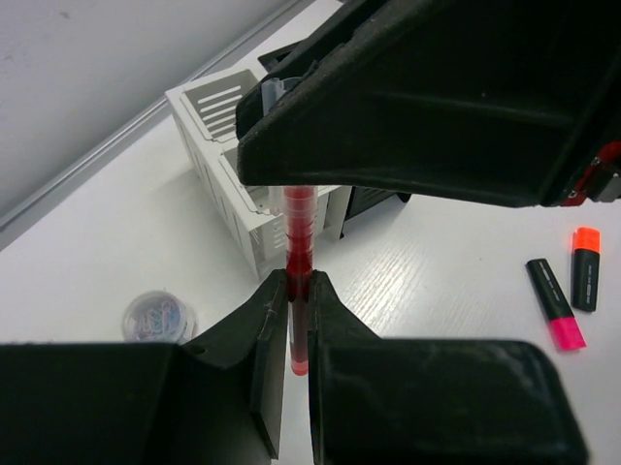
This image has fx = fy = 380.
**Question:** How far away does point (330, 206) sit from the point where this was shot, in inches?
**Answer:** 15.4

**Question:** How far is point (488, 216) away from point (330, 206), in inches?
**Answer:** 8.9

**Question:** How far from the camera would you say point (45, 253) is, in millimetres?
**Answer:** 435

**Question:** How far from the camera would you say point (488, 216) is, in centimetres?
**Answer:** 48.2

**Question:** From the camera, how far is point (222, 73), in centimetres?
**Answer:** 39.9

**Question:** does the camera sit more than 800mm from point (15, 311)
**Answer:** No

